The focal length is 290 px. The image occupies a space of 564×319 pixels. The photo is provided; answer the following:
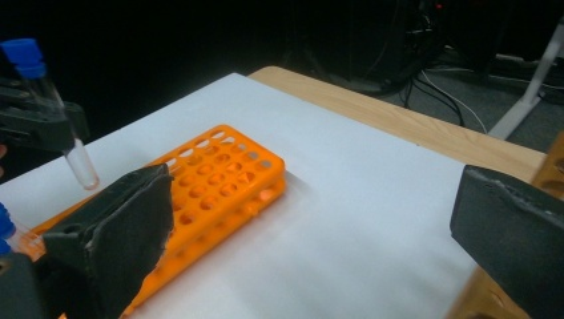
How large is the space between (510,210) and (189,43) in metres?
1.218

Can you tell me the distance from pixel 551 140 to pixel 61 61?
1789mm

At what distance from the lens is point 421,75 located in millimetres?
1742

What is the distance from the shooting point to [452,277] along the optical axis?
9.39 inches

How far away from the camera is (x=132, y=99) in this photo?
982 mm

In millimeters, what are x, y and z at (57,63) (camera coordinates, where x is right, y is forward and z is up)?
(-612, 785, 262)

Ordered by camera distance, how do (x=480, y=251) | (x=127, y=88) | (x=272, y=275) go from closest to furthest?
(x=480, y=251), (x=272, y=275), (x=127, y=88)

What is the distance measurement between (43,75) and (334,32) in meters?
1.445

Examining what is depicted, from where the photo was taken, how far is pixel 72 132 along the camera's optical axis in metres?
0.193

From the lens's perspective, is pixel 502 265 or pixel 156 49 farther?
pixel 156 49

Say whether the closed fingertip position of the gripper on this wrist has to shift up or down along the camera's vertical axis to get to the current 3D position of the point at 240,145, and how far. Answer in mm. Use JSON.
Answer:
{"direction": "up", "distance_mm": 22}

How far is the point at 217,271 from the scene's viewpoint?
0.270 metres

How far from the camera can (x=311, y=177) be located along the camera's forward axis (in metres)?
0.348

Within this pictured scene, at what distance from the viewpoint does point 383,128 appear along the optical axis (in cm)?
43.4

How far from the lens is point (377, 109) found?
472 millimetres

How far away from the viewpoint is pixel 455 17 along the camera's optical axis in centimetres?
169.0

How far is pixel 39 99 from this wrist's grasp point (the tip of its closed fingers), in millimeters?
182

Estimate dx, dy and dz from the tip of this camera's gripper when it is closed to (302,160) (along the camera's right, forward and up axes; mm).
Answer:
(18, 261, 5)

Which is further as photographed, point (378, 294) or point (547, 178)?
point (378, 294)

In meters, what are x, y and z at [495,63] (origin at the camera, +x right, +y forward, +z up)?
(1.259, 1.687, 0.564)

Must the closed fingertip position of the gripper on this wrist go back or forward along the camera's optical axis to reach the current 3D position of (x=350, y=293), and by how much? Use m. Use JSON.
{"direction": "forward", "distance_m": 0.128}

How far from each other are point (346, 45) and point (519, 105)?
0.861m

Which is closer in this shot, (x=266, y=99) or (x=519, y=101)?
(x=266, y=99)

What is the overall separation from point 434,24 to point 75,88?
1.784 m

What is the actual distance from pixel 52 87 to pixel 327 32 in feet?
4.742

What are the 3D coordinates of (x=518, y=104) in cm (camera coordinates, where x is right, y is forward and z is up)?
(112.2, 136.0, 25.9)

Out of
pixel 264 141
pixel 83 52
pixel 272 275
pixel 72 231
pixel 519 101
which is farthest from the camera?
pixel 519 101
